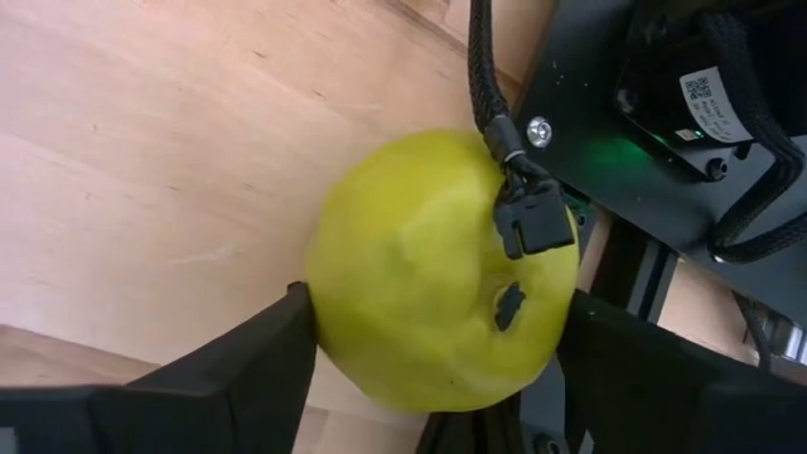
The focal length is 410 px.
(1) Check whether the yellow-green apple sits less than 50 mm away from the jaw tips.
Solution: yes
